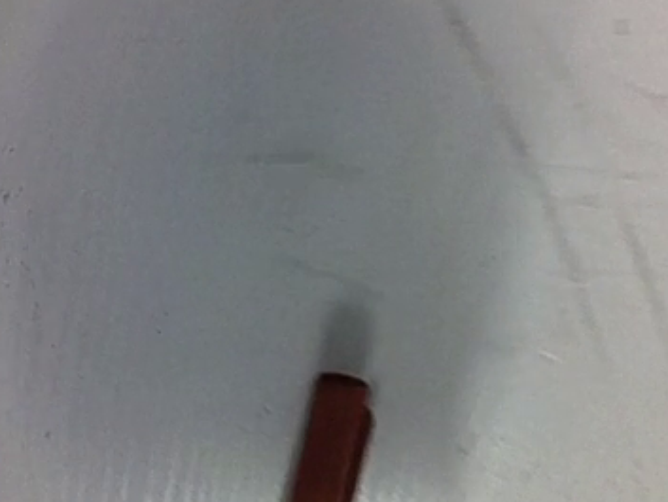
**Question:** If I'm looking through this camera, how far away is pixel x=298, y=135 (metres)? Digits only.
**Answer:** 0.143

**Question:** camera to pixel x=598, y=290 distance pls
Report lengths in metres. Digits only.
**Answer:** 0.147

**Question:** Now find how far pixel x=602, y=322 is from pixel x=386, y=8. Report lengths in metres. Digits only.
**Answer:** 0.091

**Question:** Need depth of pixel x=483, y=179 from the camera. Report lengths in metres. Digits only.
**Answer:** 0.145

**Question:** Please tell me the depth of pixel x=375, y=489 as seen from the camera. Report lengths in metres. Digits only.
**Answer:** 0.147

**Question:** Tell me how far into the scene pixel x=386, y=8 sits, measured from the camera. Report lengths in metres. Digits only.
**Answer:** 0.142

